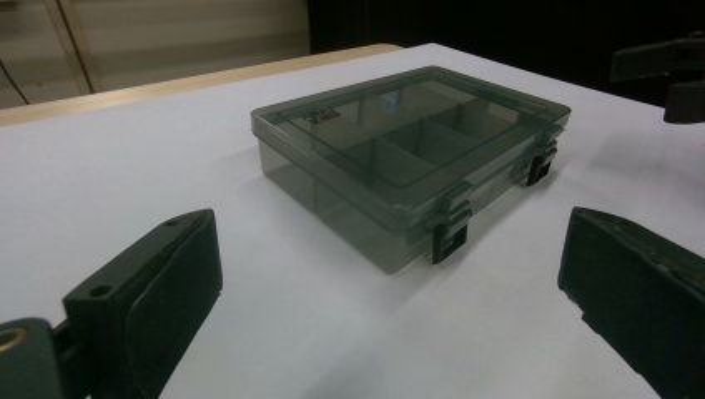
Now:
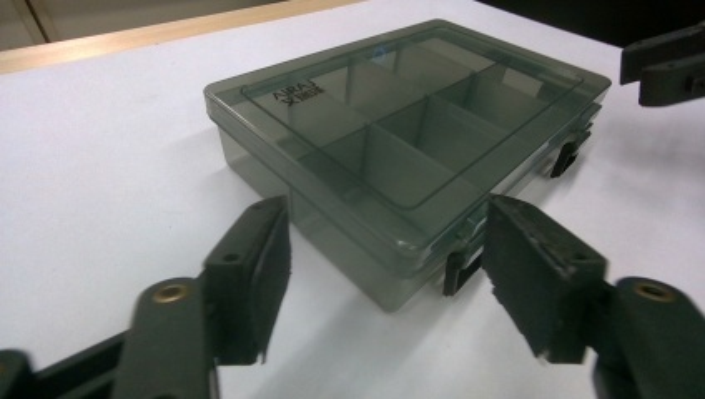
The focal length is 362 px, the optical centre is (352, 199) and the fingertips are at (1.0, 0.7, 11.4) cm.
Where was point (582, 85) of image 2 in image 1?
[546, 112]
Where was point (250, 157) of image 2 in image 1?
[283, 163]
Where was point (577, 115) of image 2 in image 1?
[539, 133]
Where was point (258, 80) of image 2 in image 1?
[291, 107]
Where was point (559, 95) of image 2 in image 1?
[525, 119]
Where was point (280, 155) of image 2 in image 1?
[309, 155]
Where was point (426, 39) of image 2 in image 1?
[424, 81]
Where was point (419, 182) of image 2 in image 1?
[411, 171]
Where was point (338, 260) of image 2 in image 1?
[351, 238]
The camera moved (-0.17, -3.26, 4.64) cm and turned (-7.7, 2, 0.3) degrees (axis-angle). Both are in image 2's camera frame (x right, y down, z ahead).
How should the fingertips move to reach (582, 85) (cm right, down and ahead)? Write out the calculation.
Same point in image 1: (546, 112)
Lens distortion: small
With the camera's turn undone = (546, 112) rotated by (7.7, -2, -0.3) degrees = (537, 60)
Parallax in x = 537 − 582 = -45 px
Pixels from centre = 537 − 352 = 185 px
Depth = (focal length × move right − pixels from centre × move ahead) / parallax = (362 × (-0.17) − 185 × 4.64) / (-45) = (-61.54 − 858.4) / (-45) = -919.94 / (-45) = 20.4 cm
Right of the camera ≈ 13.1 cm
Down from the camera ≈ -6.5 cm
From the fingertips = (right, down, depth) − fingertips = (13.1, -6.5, 20.4) − (1.0, 0.7, 11.4) = (12.1, -7.2, 9.0) cm
Between the fingers? no
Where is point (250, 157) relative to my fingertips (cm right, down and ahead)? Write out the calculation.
Same point in image 1: (283, 163)
Lens distortion: small
With the camera's turn undone = (283, 163) rotated by (7.7, -2, -0.3) degrees = (268, 113)
Parallax in y = 113 − 157 = -44 px
Pixels from centre = 113 − 199 = -86 px
Depth = (focal length × move down − pixels from centre × move ahead) / parallax = (362 × (-3.26) − (-86) × 4.64) / (-44) = (-1180.12 − (-399.04)) / (-44) = -781.08 / (-44) = 17.8 cm
Right of the camera = (x − centre x) × depth / focal length = (250 − 352) × 17.8 / 362 = -5.0 cm
Down from the camera = (y − centre y) × depth / focal length = (157 − 199) × 17.8 / 362 = -2.1 cm
From the fingertips = (right, down, depth) − fingertips = (-5.0, -2.1, 17.8) − (1.0, 0.7, 11.4) = (-6.0, -2.8, 6.4) cm
Between the fingers? no
